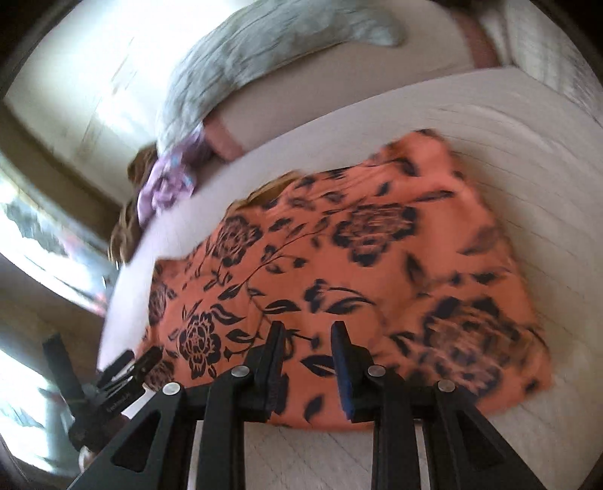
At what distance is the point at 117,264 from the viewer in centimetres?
70.9

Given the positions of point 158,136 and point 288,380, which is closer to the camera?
point 288,380

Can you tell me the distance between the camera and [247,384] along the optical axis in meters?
0.071

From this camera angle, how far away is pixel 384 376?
2.82 inches

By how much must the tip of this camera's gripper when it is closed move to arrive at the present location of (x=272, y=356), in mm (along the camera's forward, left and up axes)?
(-42, 15, 0)

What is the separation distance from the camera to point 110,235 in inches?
36.02

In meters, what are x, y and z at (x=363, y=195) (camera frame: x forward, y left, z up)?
(0.211, -0.055, 0.066)

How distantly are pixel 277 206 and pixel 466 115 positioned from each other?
32.2cm

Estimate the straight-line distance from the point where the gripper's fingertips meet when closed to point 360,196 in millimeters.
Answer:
140

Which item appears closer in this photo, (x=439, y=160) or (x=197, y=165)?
(x=439, y=160)

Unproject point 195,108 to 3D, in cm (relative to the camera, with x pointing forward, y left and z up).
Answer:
(41.0, 26.2, 37.1)

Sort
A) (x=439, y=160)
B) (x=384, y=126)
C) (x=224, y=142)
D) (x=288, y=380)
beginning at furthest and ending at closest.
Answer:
(x=224, y=142), (x=384, y=126), (x=439, y=160), (x=288, y=380)

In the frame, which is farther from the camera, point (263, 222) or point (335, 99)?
point (335, 99)

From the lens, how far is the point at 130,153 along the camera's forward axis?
81.3 centimetres

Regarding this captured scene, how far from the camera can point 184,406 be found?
0.060m

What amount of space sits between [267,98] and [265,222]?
0.382m

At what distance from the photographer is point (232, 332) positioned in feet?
0.605

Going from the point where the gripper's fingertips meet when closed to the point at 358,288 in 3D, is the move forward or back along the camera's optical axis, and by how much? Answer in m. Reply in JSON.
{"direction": "forward", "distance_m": 0.025}

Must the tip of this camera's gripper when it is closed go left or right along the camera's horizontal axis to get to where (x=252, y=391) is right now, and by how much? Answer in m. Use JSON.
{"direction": "left", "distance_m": 0.020}

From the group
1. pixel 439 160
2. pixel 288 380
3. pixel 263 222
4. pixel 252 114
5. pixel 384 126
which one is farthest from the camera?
pixel 252 114

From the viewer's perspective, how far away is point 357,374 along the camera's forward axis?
0.076 meters

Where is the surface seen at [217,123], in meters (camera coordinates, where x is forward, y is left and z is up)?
(0.490, 0.232, 0.368)

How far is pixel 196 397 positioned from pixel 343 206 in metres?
0.196

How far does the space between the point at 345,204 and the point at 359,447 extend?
21.6 cm

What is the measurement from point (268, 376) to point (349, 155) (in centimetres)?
32.0

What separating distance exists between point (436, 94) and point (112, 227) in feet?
4.800

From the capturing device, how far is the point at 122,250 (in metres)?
0.644
